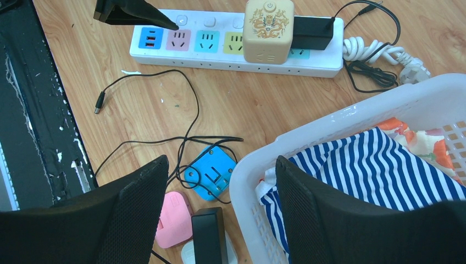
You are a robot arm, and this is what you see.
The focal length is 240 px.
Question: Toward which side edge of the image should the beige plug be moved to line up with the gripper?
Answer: left

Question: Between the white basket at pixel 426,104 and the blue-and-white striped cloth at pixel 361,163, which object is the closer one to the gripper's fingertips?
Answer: blue-and-white striped cloth

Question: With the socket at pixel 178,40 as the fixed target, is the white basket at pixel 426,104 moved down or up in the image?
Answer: up

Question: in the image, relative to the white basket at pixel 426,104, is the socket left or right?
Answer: left

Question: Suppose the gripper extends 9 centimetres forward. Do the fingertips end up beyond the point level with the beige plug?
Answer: no

